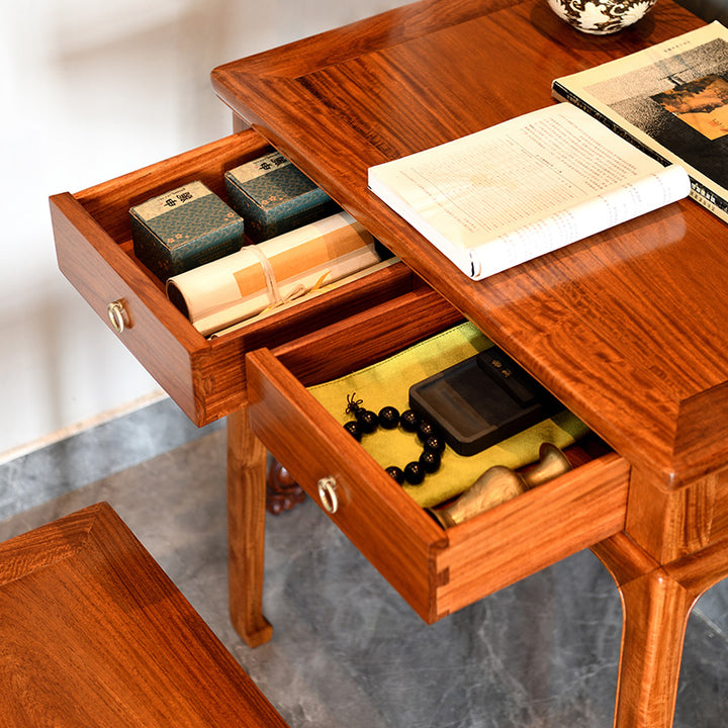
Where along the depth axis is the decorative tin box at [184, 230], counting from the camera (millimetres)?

1539 mm

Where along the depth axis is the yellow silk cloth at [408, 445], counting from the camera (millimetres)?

1438 mm

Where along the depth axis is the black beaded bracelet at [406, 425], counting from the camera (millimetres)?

1438 mm

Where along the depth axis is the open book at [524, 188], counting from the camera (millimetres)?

1438 mm

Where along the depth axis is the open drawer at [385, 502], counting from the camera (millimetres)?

1280 mm

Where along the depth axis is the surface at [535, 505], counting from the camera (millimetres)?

1286 mm

